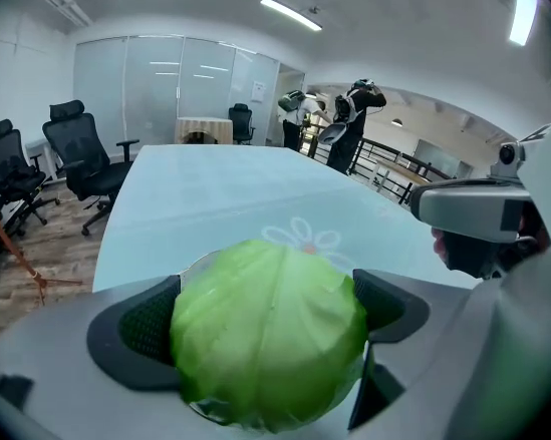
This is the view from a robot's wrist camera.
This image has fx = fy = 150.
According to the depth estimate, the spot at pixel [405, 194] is 233 centimeters from the camera.
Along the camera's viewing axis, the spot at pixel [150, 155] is 40 centimeters out.
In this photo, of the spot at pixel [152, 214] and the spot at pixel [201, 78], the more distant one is the spot at pixel [201, 78].
